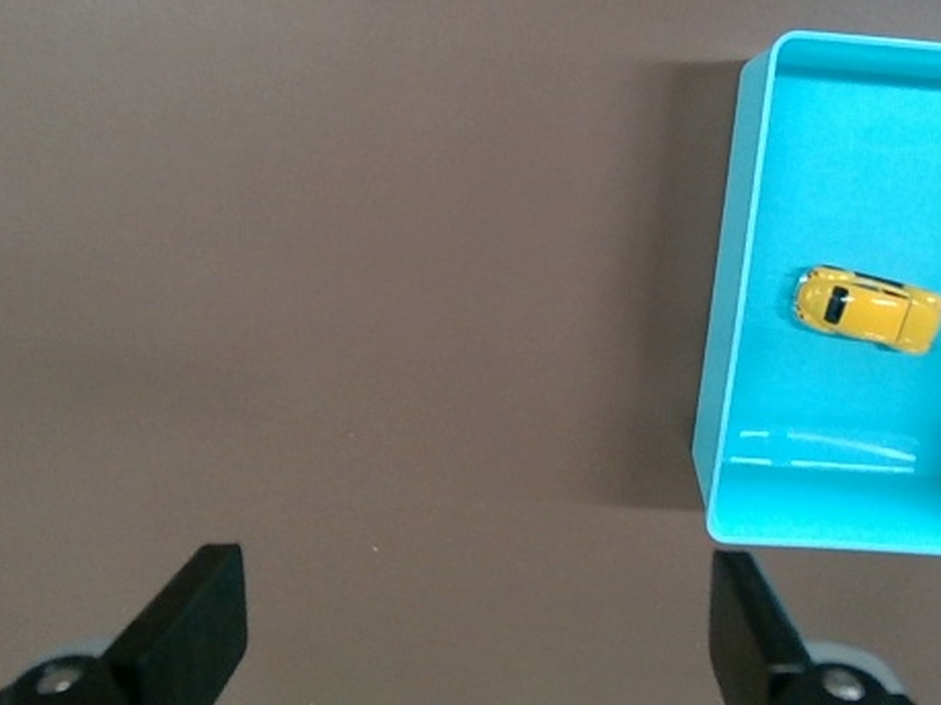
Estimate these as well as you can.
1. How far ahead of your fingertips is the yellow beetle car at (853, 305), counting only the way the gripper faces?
That'd be 15.1 in.
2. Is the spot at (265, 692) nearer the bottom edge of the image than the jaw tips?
Yes.
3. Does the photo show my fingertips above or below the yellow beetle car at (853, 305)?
In the photo, the fingertips are below the yellow beetle car at (853, 305).
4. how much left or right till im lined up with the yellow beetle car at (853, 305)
About 9.2 in right, I think.
